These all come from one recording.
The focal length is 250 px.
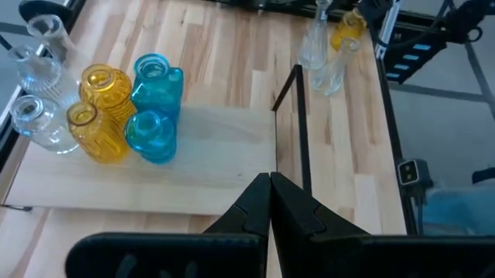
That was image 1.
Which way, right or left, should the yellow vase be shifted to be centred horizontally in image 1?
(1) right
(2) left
(1) right
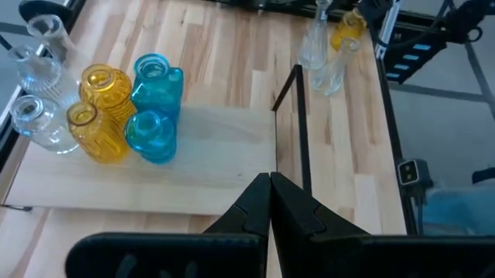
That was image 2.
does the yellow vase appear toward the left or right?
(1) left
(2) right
(1) left
